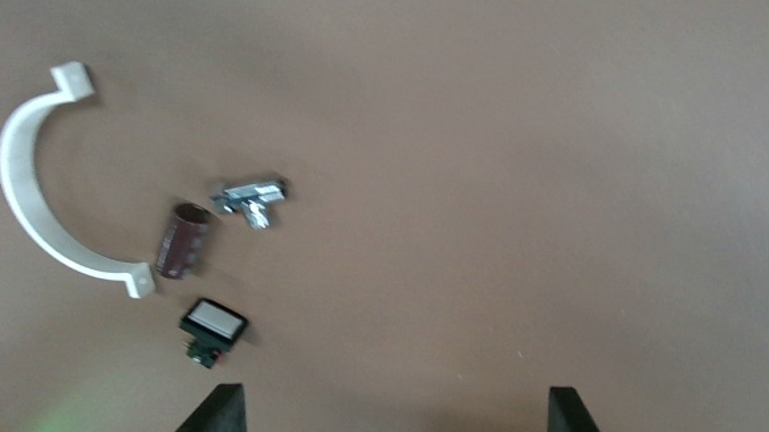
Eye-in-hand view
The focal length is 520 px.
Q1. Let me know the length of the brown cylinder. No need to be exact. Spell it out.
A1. Sixty-six millimetres.

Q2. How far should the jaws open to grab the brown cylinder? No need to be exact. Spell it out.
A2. Thirty-three millimetres.

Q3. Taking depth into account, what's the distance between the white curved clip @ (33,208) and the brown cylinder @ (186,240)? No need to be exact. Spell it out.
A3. One hundred forty-three millimetres.

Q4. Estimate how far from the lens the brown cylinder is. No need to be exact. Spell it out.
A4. Four hundred twenty-four millimetres.

